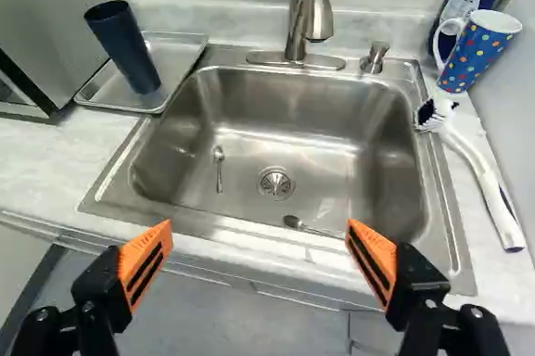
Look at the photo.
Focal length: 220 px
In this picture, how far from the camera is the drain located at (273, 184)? approx. 64.7 centimetres
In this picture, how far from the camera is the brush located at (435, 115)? approx. 40.0 centimetres
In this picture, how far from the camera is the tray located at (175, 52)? approx. 63.7 centimetres
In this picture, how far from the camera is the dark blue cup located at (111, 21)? approx. 40.1 centimetres
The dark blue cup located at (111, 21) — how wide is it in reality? approx. 7.5 centimetres
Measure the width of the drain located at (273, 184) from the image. approx. 10.8 centimetres
